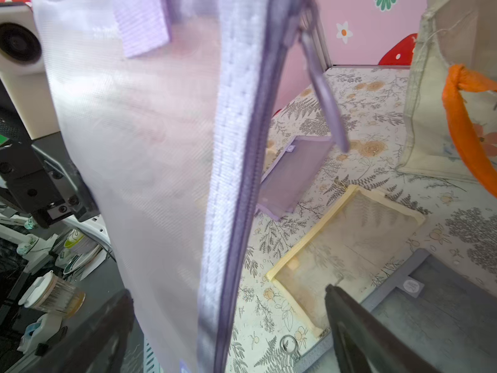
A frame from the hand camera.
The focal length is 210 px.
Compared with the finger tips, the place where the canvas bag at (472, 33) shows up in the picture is higher.
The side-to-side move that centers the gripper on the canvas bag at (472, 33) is 26.8 cm to the right.
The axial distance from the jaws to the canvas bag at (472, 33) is 21.4 cm.
